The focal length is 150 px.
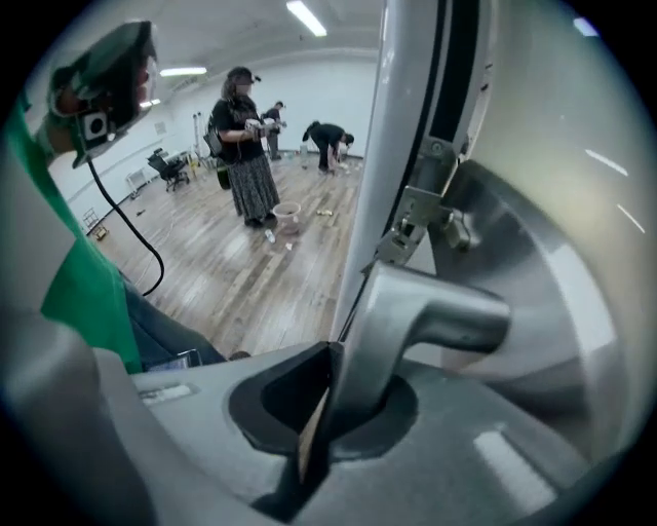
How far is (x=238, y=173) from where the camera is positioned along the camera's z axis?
3.954 ft

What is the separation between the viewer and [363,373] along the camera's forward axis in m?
0.063

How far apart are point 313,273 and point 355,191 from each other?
1607 millimetres

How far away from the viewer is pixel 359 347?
0.064 m

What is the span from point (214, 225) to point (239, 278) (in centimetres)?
99.9

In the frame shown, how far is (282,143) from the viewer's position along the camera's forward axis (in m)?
3.519

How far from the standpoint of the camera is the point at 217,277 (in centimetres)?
116.1

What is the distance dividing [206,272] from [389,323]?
5.309 ft

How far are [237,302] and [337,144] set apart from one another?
3.082m

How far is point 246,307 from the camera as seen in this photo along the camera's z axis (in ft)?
3.357

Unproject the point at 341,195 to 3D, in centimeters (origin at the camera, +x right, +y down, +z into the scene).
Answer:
(13.7, -94.7, 210.4)

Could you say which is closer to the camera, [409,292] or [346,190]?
[409,292]

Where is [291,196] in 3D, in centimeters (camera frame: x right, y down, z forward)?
(-57.0, -91.7, 204.1)

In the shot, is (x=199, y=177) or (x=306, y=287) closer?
(x=306, y=287)

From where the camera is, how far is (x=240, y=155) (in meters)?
1.119

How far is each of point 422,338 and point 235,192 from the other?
5.820ft

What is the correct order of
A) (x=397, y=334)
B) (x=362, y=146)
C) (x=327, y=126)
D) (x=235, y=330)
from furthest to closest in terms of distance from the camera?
(x=362, y=146) → (x=327, y=126) → (x=235, y=330) → (x=397, y=334)

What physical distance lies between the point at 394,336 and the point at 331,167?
11.174ft

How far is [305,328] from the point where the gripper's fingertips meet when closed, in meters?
0.950

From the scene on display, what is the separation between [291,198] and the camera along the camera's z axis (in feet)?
6.590

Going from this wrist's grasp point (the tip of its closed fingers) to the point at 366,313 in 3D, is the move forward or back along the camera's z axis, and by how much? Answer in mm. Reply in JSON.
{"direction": "back", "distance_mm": 42}

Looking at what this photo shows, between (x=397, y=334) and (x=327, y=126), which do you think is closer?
(x=397, y=334)

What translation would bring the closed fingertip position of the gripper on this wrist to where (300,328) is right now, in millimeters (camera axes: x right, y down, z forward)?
(-199, 380, 856)

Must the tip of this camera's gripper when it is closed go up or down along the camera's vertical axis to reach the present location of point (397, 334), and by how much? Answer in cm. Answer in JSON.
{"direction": "up", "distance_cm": 2.2}

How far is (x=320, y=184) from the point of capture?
91.99 inches

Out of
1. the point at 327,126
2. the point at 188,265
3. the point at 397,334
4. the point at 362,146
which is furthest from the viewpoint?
the point at 362,146

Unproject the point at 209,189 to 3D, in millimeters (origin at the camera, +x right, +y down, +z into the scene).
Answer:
(-2258, -1349, 2291)
